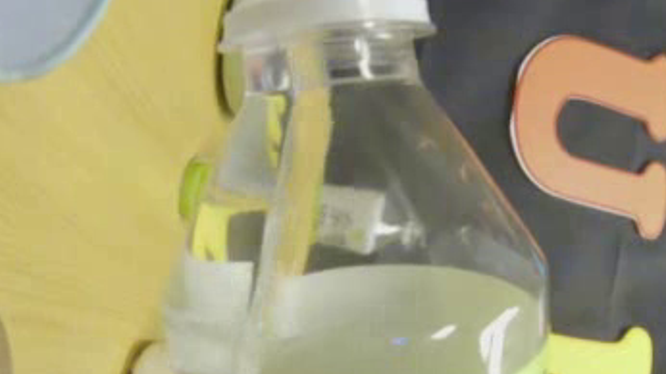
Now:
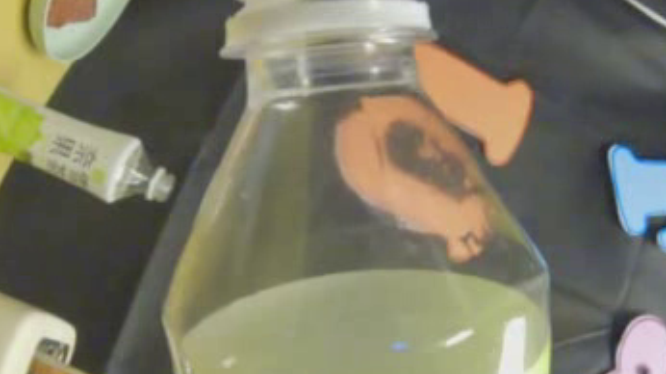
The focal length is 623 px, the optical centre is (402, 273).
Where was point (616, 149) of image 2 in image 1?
out of view
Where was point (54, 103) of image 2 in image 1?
hidden
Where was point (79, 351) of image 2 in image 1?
out of view
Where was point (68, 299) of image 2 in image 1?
hidden
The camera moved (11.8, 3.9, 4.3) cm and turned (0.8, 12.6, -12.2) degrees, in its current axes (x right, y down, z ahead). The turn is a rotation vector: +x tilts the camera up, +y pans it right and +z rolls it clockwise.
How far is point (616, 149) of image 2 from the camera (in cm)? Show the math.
Match in image 1: out of view, so can't triangulate
Estimated depth ≈ 102.8 cm
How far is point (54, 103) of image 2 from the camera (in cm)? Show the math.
Match in image 1: hidden, so can't triangulate
Estimated depth ≈ 66.7 cm
